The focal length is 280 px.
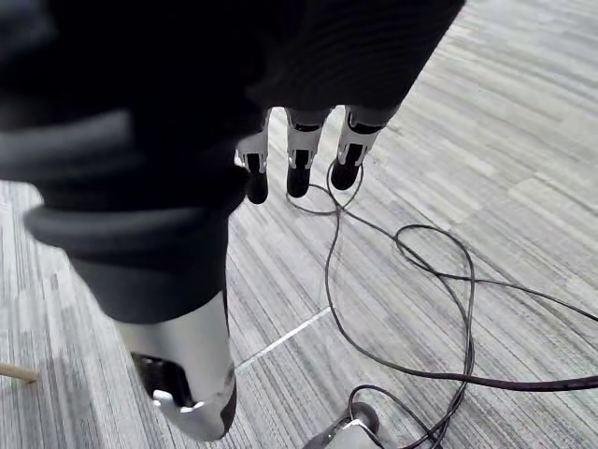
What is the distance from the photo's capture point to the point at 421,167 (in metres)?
0.78

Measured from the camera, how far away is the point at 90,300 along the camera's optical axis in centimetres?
71.0

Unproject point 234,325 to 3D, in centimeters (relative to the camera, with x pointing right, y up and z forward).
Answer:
(-12.2, -19.9, 62.2)

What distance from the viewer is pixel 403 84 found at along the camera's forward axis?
8.3 cm

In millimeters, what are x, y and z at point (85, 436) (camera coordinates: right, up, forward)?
(-389, -384, 532)

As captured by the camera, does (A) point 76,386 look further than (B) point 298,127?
Yes

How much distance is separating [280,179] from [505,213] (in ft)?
1.90

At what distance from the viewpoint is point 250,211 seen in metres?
0.80

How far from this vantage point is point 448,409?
0.49 metres

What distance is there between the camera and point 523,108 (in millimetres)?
841

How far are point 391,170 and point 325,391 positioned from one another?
58.2 cm

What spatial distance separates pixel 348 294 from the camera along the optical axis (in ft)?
2.04

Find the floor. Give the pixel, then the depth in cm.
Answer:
(523,112), 83.2 cm

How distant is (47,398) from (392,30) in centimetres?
83.7

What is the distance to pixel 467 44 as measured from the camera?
104.0 centimetres

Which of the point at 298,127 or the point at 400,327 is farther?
the point at 400,327

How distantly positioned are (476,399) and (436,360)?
0.08 metres

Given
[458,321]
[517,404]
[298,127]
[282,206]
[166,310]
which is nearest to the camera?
[166,310]
